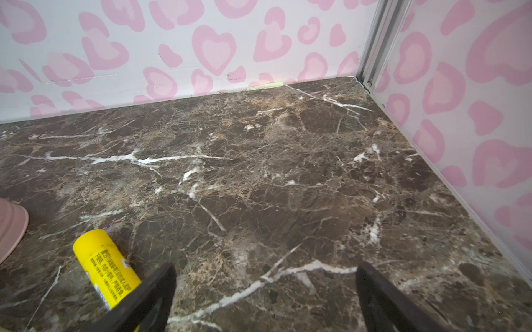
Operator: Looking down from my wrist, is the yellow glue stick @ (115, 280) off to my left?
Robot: yes
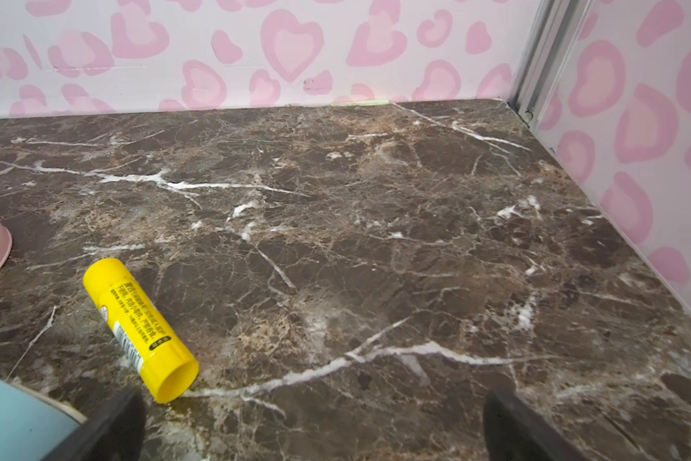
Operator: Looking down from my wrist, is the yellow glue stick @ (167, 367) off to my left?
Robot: yes
